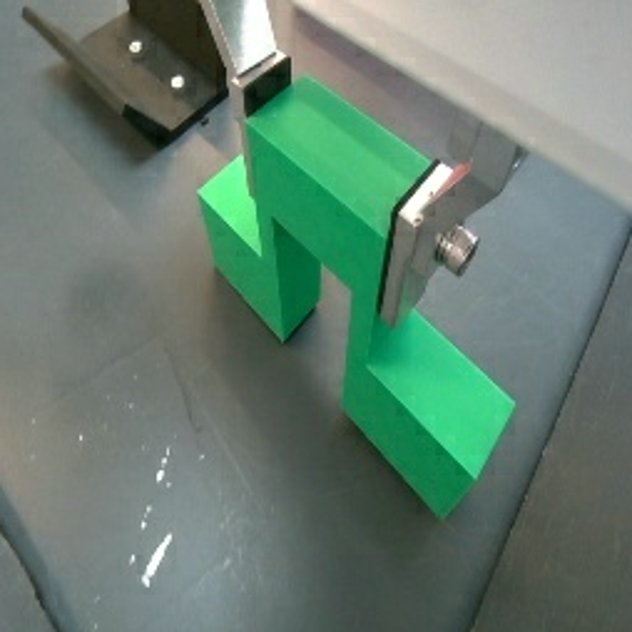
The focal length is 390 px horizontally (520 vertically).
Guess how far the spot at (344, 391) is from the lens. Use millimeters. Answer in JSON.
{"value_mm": 185}
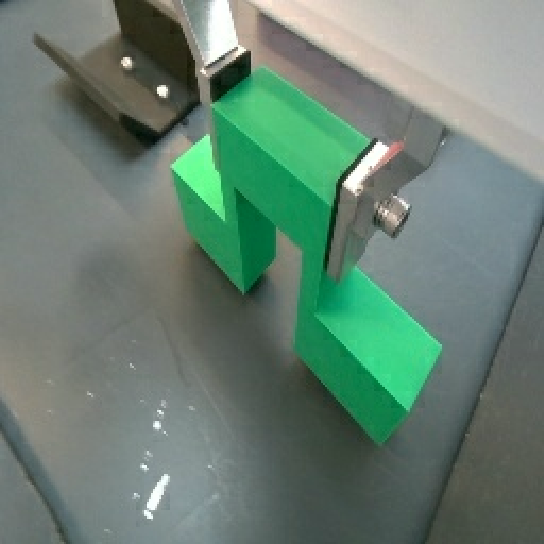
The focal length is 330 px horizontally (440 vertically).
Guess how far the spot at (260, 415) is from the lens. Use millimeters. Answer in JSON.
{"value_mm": 193}
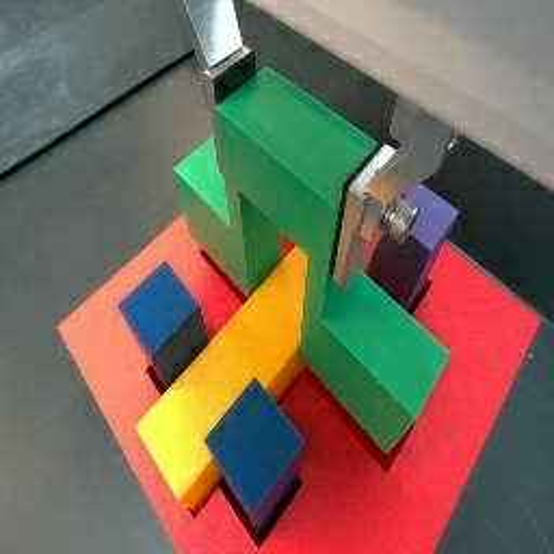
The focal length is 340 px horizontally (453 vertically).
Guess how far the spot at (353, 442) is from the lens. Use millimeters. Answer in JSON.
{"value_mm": 191}
